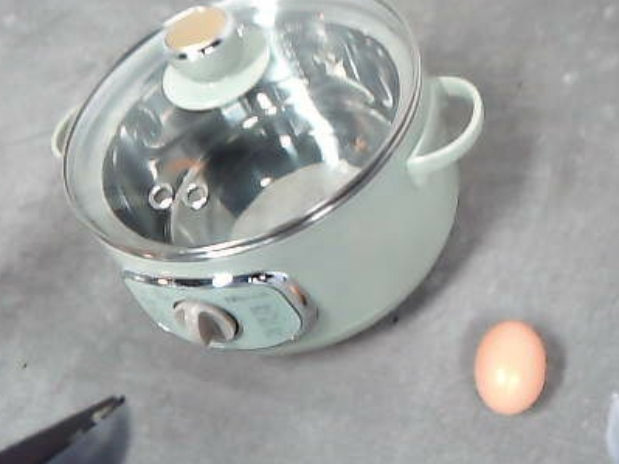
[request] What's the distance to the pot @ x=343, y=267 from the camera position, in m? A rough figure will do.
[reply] ~0.41 meters
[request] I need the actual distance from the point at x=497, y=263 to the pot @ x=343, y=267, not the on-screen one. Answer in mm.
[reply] ~133 millimeters
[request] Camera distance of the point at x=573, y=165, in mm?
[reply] ~509 millimeters
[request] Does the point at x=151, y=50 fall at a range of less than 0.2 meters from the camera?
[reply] Nope
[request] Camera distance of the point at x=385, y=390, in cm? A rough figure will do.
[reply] ~45 centimeters
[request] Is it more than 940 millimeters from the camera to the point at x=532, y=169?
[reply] Nope
